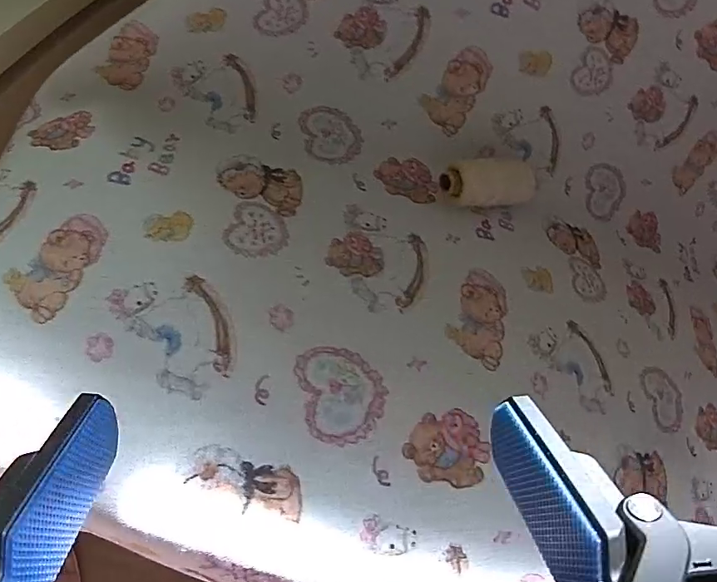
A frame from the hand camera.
Operator: From where the camera sits, does pixel (x=229, y=388) lie nearer than pixel (x=699, y=97)? Answer in JSON.
Robot: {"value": true}
Operator: From where the camera sits, does pixel (x=318, y=497) lie nearer than pixel (x=30, y=578)? Answer in JSON.
Robot: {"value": false}
Operator: From where the camera sits, does pixel (x=183, y=260) lie nearer than pixel (x=543, y=329)? Answer in JSON.
Robot: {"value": true}
Operator: Checking: how far is pixel (x=48, y=406) from my camera right now in centimeters? Answer in JSON.
Robot: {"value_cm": 13.5}
Operator: Determine the distance from pixel (x=183, y=260) to pixel (x=30, y=578). Use centimeters. Answer in JSON.
Robot: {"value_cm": 13.4}
Operator: How much is the distance from pixel (x=699, y=97) to pixel (x=543, y=329) in centimeters? Answer in JSON.
Robot: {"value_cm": 17.6}
